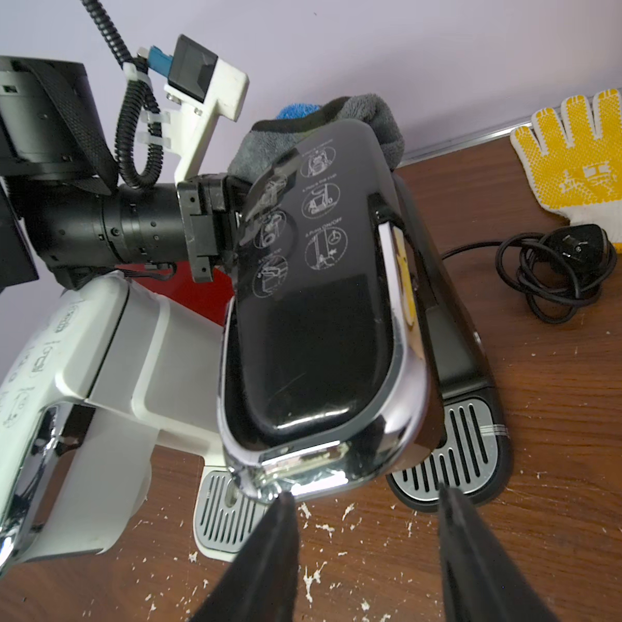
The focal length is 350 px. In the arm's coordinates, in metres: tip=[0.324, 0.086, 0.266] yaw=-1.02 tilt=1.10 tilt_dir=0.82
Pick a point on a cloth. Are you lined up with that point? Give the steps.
Cloth: at (272, 137)
Where the gripper would land, going straight down: (496, 540)
Gap right in the picture ~ -0.072 m
Gap up in the picture ~ 0.223 m
Picture right, in the arm's axes = (cos(yaw), sin(yaw)) = (cos(-1.02), sin(-1.02)) = (0.523, -0.852)
Picture up, in the arm's axes = (-sin(yaw), cos(yaw)) = (0.852, 0.523)
Move = gap right * picture right + gap up * picture up = -0.072 * (0.523, -0.852) + 0.223 * (0.852, 0.523) = (0.152, 0.178) m
New position = tip + move = (0.324, 0.086) + (0.152, 0.178) = (0.476, 0.264) m
Length of the move = sqrt(0.152**2 + 0.178**2) = 0.234 m
Lined up (within 0.02 m)? 0.234 >= 0.02, so no
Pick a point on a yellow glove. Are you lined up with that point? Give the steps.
Yellow glove: at (597, 182)
Where the gripper would land, going straight down: (496, 540)
Gap right in the picture ~ 0.165 m
Gap up in the picture ~ 0.303 m
Picture right, in the arm's axes = (cos(yaw), sin(yaw)) = (cos(-1.02), sin(-1.02)) = (0.523, -0.852)
Picture up, in the arm's axes = (-sin(yaw), cos(yaw)) = (0.852, 0.523)
Move = gap right * picture right + gap up * picture up = 0.165 * (0.523, -0.852) + 0.303 * (0.852, 0.523) = (0.344, 0.018) m
New position = tip + move = (0.324, 0.086) + (0.344, 0.018) = (0.668, 0.104) m
Length of the move = sqrt(0.344**2 + 0.018**2) = 0.344 m
Lined up (within 0.02 m)? 0.344 >= 0.02, so no
